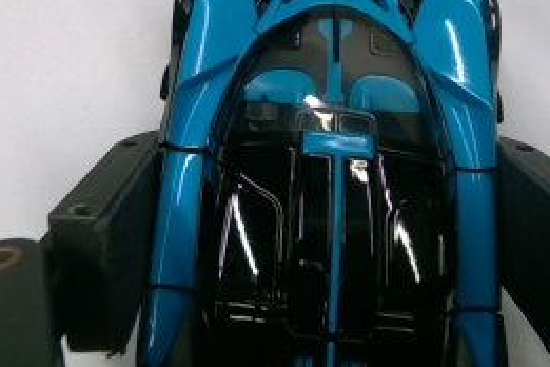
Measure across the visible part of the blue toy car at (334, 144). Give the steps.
Real size: about 5.8 cm
Opposite edges: (161, 144), (496, 144)
Apparent size = 496 - 161 = 335 px
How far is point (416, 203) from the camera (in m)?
0.076
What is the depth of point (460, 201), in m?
0.076
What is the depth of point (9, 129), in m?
0.109
